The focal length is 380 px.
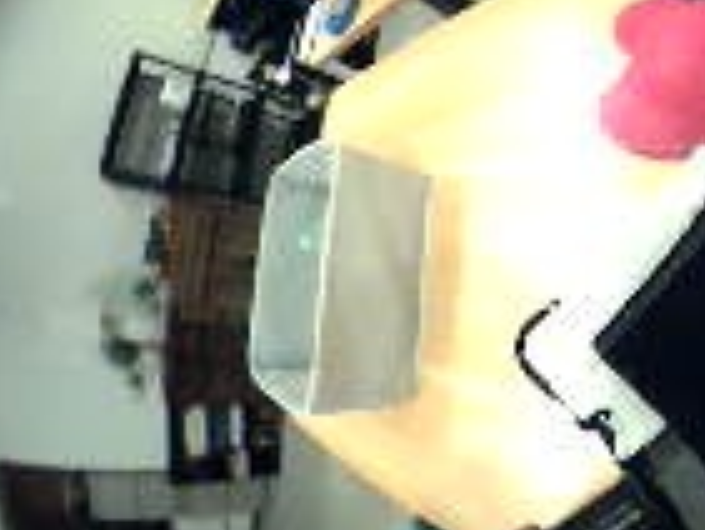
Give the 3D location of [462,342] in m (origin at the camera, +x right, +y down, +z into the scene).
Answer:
(0.133, 0.098, 0.454)

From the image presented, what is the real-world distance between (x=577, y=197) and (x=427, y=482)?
0.414 metres

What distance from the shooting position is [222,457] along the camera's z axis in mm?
2602

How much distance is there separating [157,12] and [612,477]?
12.003ft

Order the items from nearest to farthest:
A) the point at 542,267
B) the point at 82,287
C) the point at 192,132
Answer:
the point at 542,267 < the point at 82,287 < the point at 192,132

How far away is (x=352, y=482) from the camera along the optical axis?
1.945 metres

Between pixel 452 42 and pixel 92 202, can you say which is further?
pixel 92 202

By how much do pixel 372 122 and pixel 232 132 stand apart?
2.416 m

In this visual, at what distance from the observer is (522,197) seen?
39.3cm

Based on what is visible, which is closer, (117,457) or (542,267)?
(542,267)

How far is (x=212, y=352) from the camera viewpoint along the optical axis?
2493 mm

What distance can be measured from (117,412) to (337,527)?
1603mm

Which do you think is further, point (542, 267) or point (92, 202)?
point (92, 202)

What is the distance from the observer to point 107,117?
7.788 feet

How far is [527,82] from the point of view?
15.43 inches

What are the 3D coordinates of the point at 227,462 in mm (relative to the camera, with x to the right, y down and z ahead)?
(-934, 1450, 2613)

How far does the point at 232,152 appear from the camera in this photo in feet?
8.986

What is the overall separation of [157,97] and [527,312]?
9.944ft

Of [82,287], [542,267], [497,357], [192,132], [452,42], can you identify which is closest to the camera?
[542,267]

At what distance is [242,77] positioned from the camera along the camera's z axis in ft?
9.562

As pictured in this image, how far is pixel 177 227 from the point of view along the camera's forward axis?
230.1cm

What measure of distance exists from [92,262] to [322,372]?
255.7 cm

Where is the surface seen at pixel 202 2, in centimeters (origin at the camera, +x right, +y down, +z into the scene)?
(-138.2, -218.0, 269.1)
